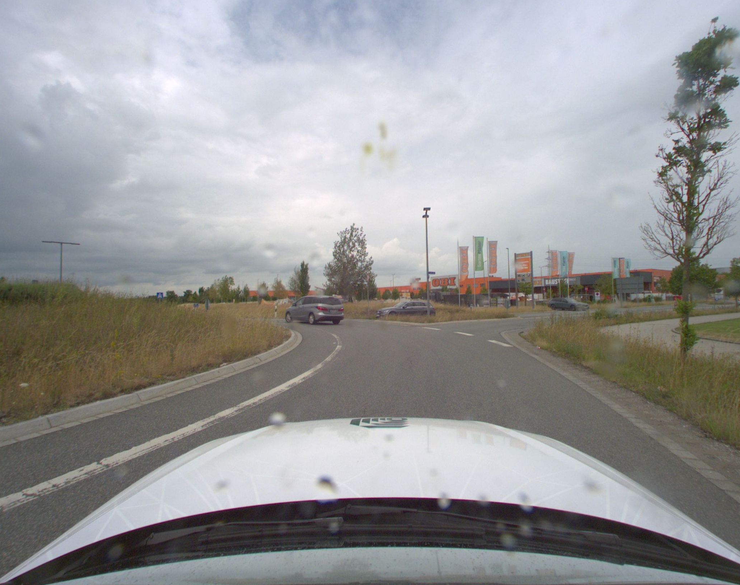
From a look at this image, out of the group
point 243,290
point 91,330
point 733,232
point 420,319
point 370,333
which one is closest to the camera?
point 733,232

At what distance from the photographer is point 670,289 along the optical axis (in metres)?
29.9

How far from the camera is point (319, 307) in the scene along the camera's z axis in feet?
61.3

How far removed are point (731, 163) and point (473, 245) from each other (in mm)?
40560

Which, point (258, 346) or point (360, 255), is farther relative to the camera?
point (360, 255)

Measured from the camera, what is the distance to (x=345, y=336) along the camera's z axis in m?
13.1

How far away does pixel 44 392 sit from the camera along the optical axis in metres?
4.76

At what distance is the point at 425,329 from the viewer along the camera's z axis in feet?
52.1

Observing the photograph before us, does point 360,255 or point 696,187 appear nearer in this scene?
point 696,187

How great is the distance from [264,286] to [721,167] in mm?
69588

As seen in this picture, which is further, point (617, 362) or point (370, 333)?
point (370, 333)

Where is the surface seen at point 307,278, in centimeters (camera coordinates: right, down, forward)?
(-915, -203, 5119)

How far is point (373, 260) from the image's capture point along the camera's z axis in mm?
46659

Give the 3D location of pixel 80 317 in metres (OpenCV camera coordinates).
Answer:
(-7.96, 0.67, 9.72)

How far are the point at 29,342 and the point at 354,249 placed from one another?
39.5 metres

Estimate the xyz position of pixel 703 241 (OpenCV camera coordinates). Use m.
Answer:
(5.63, -0.85, 5.83)

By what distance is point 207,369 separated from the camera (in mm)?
6632

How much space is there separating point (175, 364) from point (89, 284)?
26.3 ft

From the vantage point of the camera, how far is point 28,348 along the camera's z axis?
262 inches

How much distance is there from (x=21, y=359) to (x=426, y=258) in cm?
1939

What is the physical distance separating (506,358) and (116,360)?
25.8ft

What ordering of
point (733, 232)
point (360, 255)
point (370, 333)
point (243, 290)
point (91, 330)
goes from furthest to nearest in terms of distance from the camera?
point (243, 290) > point (360, 255) > point (370, 333) > point (91, 330) > point (733, 232)

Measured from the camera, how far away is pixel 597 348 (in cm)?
761
